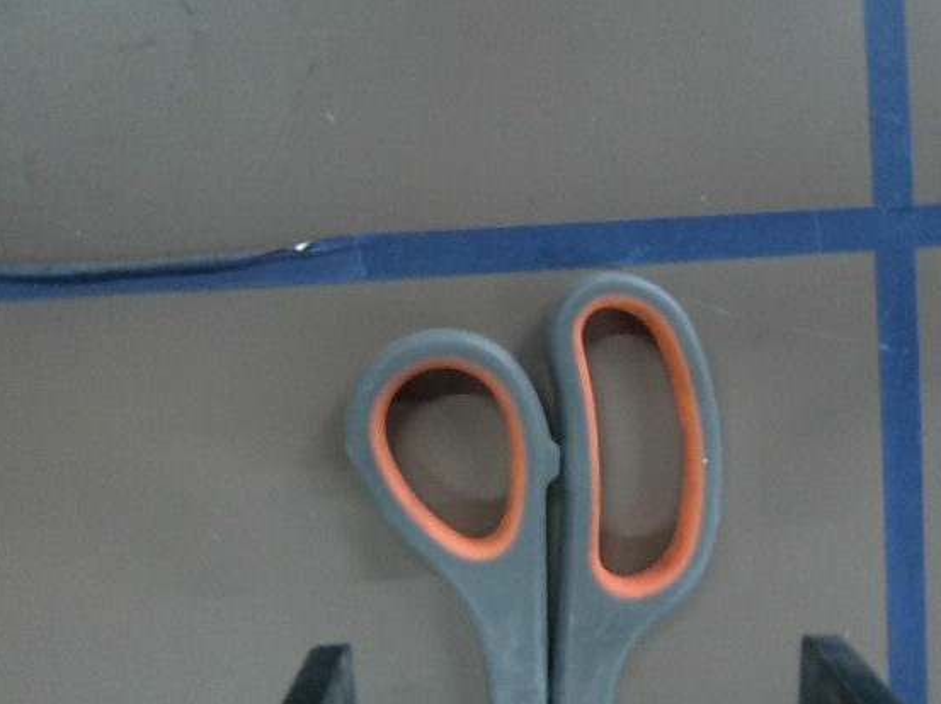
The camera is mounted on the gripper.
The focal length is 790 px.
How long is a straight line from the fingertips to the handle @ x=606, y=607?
The gap between the jaw tips and the handle @ x=606, y=607 is about 14 millimeters.
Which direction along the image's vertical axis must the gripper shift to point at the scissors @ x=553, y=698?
In my own camera frame, to point at the scissors @ x=553, y=698 I have to go down.
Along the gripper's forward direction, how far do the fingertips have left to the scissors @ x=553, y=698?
The gripper's remaining advance to be level with the scissors @ x=553, y=698 is 8 millimeters.
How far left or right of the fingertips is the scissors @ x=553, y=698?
To line the gripper up with the scissors @ x=553, y=698, it needs to move 3 millimeters to the left.
